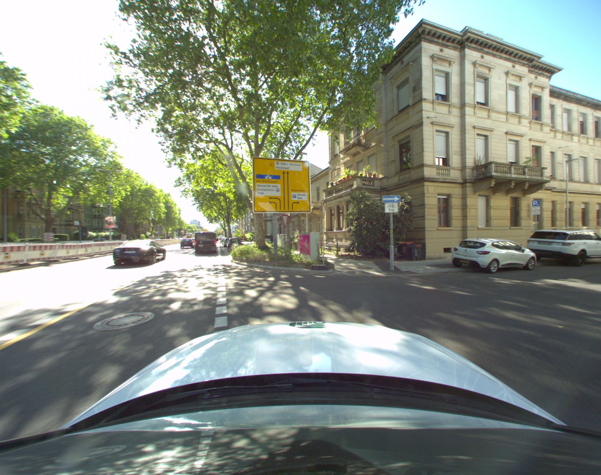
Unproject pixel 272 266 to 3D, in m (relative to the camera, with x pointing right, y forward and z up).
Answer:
(-1.63, 11.25, -1.51)

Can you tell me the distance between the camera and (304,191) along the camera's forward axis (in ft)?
43.8

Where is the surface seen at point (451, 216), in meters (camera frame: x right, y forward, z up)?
(9.20, 14.14, 1.26)

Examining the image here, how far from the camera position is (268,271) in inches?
398

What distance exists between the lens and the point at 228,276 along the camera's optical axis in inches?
354

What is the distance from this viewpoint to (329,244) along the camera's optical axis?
64.0ft

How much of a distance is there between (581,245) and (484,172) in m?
5.76

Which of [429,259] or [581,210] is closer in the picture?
[429,259]

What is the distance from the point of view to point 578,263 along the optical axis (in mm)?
11337

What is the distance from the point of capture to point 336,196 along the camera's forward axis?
18349mm

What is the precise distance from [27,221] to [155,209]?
27272 mm

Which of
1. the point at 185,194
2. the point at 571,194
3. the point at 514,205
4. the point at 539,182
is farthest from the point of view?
the point at 185,194

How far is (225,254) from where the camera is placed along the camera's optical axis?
71.4ft

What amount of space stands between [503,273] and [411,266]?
11.5ft

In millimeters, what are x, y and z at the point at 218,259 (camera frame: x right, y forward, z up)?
(-6306, 16535, -1706)

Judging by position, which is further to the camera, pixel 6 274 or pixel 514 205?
pixel 514 205

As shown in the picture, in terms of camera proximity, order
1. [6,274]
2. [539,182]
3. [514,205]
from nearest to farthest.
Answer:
[6,274] → [539,182] → [514,205]

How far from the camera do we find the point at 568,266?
11484 mm

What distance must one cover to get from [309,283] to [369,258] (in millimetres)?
7001

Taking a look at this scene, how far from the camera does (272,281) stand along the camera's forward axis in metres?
7.66

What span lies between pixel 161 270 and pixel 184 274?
238 centimetres

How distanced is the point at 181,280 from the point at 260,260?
4891mm

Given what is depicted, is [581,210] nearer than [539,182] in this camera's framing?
No
